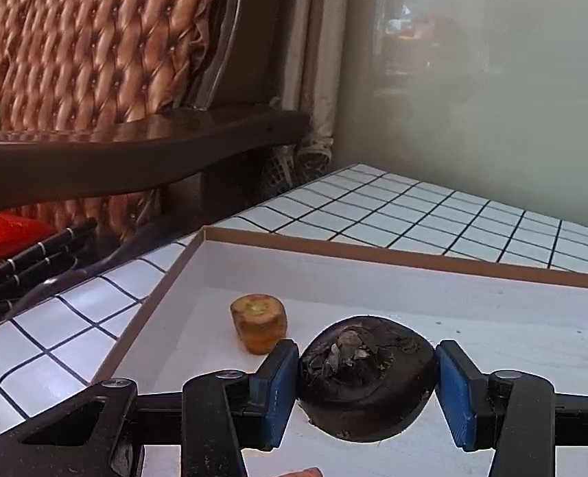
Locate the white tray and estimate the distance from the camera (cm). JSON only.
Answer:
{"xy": [541, 311], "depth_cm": 32.3}

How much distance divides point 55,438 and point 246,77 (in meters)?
0.587

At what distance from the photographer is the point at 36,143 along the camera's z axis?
34.2 cm

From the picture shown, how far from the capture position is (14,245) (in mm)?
600

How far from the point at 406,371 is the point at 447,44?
0.587 m

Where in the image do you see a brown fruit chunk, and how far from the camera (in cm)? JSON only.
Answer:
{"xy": [259, 321], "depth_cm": 28.2}

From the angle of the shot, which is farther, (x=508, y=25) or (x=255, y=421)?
(x=508, y=25)

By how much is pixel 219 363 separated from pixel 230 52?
0.416 meters

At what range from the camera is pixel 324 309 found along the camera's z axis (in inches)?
13.14

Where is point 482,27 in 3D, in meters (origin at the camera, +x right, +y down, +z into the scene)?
(0.232, -0.268, 0.577)

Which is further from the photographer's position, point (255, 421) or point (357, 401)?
point (357, 401)

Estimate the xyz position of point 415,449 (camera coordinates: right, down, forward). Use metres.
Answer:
(0.056, 0.102, 0.227)

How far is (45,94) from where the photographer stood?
713mm

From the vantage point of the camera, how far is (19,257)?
0.529 m

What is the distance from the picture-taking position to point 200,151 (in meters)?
0.503

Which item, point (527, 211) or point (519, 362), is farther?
point (527, 211)

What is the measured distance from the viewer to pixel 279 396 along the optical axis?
111 mm

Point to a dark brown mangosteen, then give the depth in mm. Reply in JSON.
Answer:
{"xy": [369, 383], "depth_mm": 125}

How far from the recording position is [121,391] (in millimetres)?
94

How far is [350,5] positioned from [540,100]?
0.292 meters
